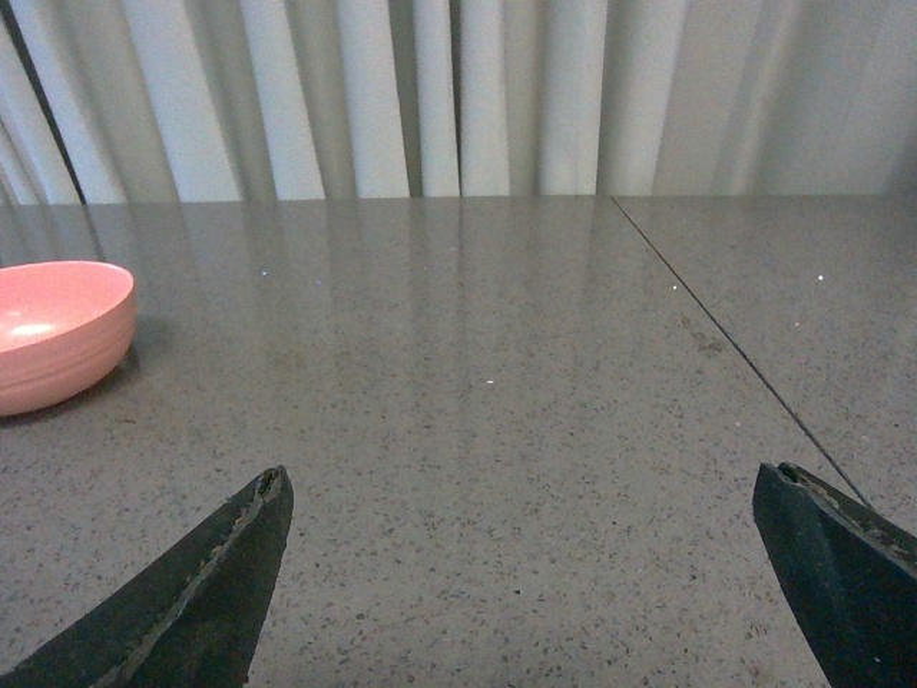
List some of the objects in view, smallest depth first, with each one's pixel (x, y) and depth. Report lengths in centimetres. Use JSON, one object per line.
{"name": "pink bowl", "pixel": [65, 326], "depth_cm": 38.9}
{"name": "white curtain", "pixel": [109, 101], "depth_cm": 69.1}

